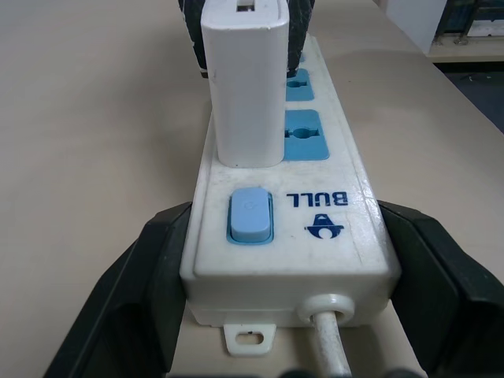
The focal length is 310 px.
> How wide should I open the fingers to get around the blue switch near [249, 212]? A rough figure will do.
0.01 m
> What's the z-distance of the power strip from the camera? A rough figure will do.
0.08 m
